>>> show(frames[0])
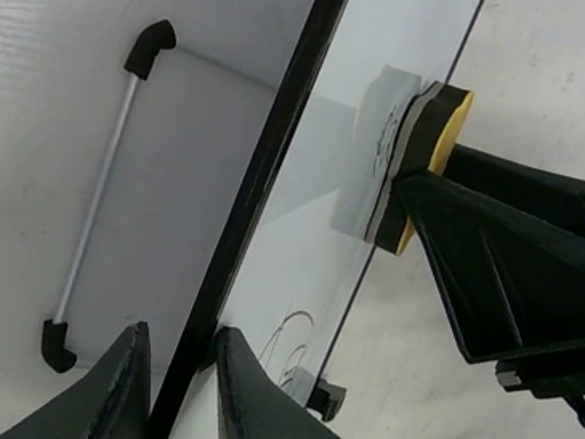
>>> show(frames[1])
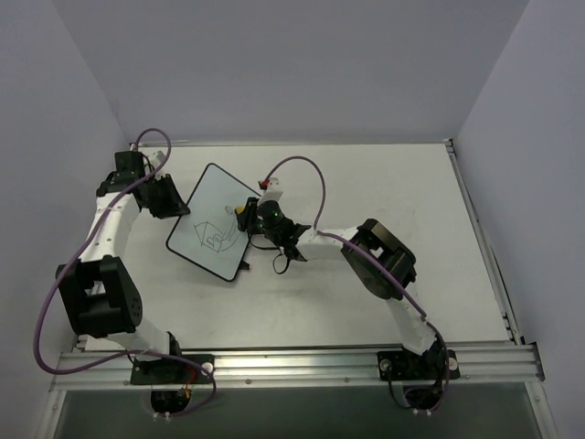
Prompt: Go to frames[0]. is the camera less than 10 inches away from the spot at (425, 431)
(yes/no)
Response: No.

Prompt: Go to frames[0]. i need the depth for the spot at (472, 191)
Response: 10.2 inches.

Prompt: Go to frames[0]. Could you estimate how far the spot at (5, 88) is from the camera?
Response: 9.2 inches.

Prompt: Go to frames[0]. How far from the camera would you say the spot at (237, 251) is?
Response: 5.2 inches.

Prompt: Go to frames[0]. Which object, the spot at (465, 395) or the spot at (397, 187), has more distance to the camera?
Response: The spot at (465, 395).

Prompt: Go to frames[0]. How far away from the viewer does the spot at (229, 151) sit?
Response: 11.6 inches.

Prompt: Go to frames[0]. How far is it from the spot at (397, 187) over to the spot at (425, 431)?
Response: 9.5 inches.

